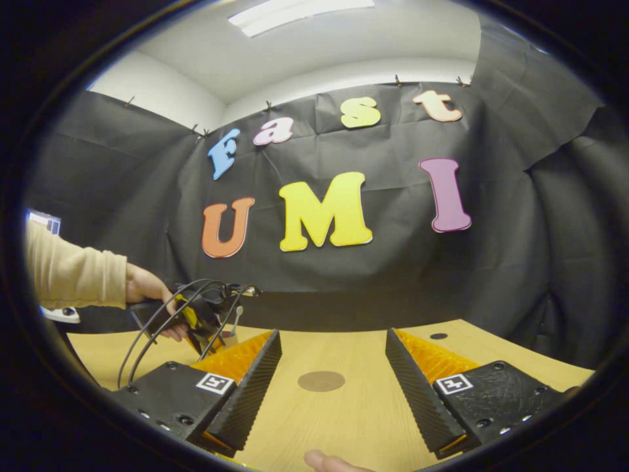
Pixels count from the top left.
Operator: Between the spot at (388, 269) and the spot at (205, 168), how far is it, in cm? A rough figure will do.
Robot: 127 centimeters
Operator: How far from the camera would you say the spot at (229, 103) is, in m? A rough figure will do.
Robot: 2.01 meters
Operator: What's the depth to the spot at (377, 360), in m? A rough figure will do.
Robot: 0.39 meters
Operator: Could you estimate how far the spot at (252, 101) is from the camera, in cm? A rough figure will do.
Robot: 181 centimeters
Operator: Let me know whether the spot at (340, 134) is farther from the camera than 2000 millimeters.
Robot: No
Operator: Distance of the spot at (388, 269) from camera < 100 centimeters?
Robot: Yes
